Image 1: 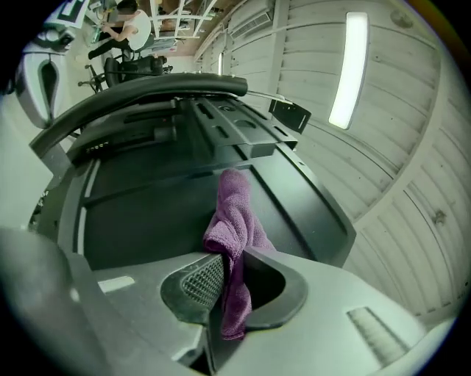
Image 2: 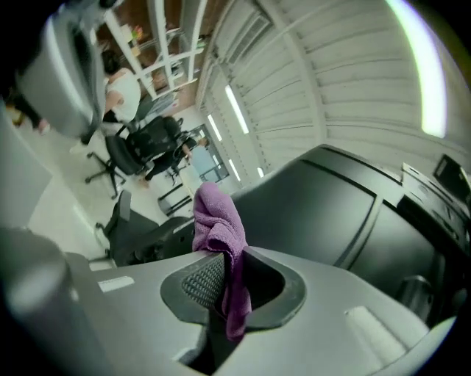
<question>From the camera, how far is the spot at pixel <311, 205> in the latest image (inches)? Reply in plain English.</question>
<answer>7.7 in.</answer>
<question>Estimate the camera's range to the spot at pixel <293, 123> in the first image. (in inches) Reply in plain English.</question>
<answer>Maybe 17.8 in.</answer>
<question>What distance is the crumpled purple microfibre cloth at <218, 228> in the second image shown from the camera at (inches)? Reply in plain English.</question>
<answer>Around 3.9 in.</answer>
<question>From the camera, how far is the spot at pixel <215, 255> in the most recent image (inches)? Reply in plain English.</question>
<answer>Looks like 3.2 in.</answer>
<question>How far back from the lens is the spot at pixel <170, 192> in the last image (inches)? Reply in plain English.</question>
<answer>Somewhere near 92.4 in.</answer>
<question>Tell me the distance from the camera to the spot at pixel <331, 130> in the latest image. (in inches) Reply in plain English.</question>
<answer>About 45.7 in.</answer>
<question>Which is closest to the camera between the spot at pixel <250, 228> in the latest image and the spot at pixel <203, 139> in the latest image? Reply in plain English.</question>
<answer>The spot at pixel <250, 228> in the latest image, by the look of it.</answer>
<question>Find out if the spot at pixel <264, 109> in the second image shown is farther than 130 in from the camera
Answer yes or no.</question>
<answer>No</answer>
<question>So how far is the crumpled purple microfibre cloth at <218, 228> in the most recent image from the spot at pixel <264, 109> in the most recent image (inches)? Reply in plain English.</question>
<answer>Looks like 107.1 in.</answer>
